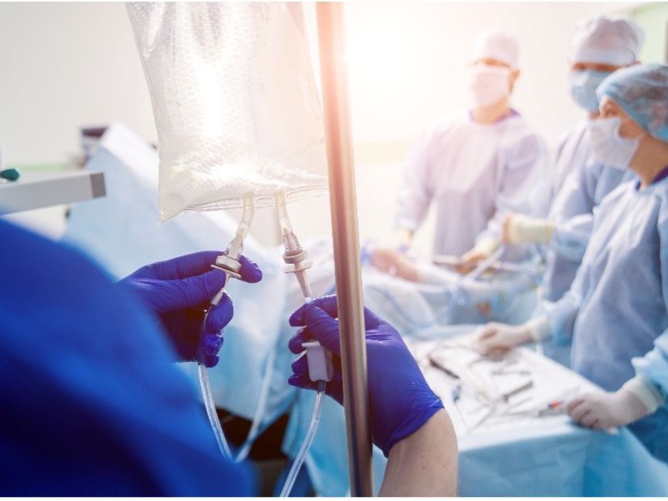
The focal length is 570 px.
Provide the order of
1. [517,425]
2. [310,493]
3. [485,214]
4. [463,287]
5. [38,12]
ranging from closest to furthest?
[517,425] → [310,493] → [463,287] → [485,214] → [38,12]

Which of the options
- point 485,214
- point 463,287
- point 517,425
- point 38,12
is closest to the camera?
point 517,425

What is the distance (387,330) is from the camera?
67 centimetres

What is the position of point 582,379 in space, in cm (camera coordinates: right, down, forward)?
(53, 27, 121)

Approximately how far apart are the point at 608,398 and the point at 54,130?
9.92 ft

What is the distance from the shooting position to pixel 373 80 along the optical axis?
2260mm

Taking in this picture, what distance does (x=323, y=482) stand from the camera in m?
1.25

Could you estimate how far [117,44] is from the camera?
113 inches

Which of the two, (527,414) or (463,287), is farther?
(463,287)

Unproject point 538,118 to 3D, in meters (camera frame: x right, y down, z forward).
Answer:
(0.86, -0.55, 2.39)

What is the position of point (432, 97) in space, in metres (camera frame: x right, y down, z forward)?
(0.41, -0.64, 2.37)

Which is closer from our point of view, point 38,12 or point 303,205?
point 303,205

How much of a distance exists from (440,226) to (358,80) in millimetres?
646

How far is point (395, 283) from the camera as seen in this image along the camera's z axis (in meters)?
1.55

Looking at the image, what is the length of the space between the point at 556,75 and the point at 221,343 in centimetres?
208

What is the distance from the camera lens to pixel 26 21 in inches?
111

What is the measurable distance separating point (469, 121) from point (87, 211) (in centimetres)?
139

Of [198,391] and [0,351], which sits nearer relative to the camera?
[0,351]

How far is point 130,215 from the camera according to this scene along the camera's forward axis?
1.54 meters

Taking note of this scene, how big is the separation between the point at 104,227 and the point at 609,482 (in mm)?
1341

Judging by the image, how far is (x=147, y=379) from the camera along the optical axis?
1.70ft

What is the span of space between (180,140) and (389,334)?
1.04ft

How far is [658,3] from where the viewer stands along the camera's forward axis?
2225mm
